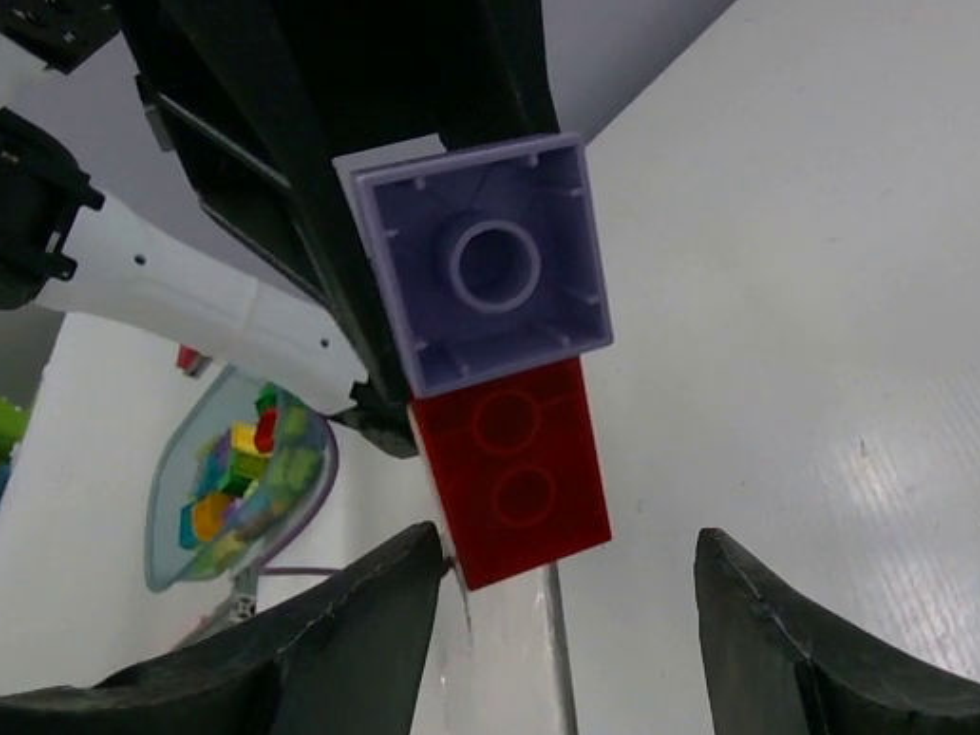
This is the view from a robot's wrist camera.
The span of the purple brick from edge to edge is 3.1 centimetres.
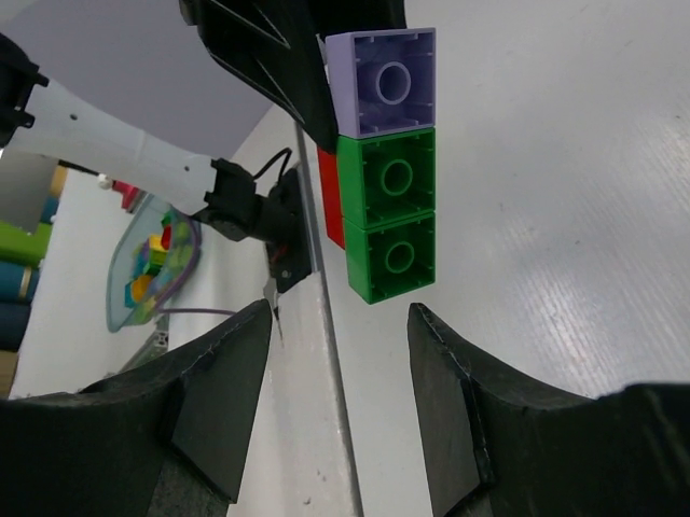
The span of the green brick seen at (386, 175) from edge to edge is 3.4 centimetres.
